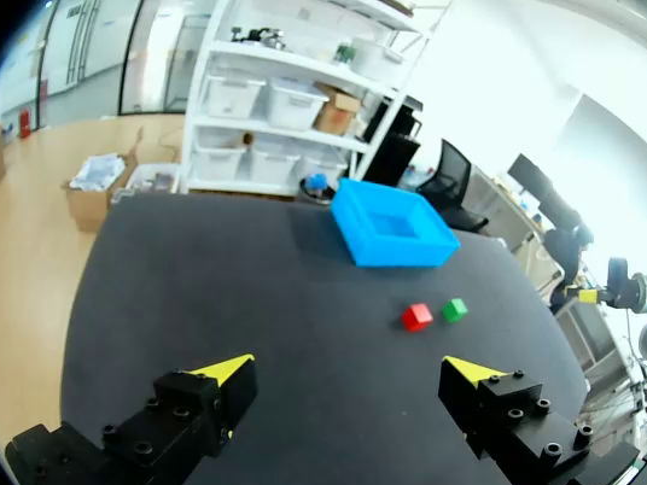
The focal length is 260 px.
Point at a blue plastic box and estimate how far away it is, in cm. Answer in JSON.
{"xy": [391, 227], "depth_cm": 55.5}
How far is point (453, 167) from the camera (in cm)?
154.5
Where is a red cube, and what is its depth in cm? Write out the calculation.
Pixel: (415, 317)
Edge pixels: (403, 323), (429, 310)
Span in the image = sqrt((429 - 403)^2 + (323 - 310)^2) = 29 px
Actual span: about 4.4 cm
Distance from the camera = focal length * actual span / span in the image = 260 * 4.4 / 29 = 39.4 cm
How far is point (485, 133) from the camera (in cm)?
228.5
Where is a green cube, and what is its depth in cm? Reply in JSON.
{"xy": [455, 309], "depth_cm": 41.6}
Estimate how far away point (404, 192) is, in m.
0.55
